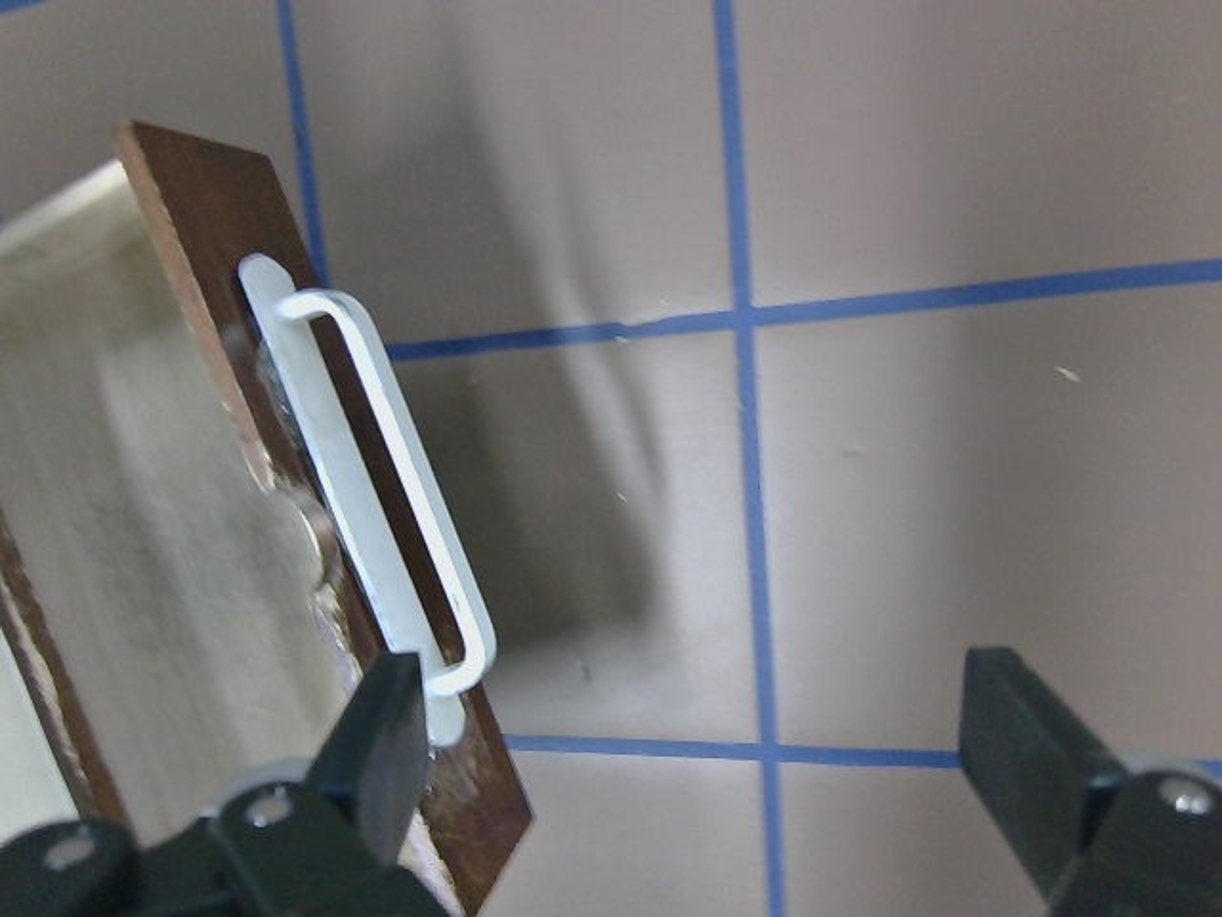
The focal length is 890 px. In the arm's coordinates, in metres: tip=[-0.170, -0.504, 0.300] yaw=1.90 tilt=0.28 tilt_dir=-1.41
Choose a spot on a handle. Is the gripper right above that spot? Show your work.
Handle: at (426, 490)
Where the gripper would land: (830, 438)
Offset right in the image ≈ -0.136 m
Offset up in the image ≈ -0.001 m
Image right, in the arm's axes = (cos(yaw), sin(yaw)) = (cos(1.90), sin(1.90)) = (-0.323, 0.946)
Image up, in the arm's axes = (-sin(yaw), cos(yaw)) = (-0.946, -0.323)
Move = offset right × image right + offset up × image up = -0.136 × (-0.323, 0.946) + (-0.001) × (-0.946, -0.323) = (0.045, -0.128) m
Goal = tip + move = (-0.170, -0.504) + (0.045, -0.128) = (-0.125, -0.632) m
Length of the move = √(0.045² + (-0.128)²) = 0.136 m
Lined up (within 0.02 m)? 0.136 ≥ 0.02, so no
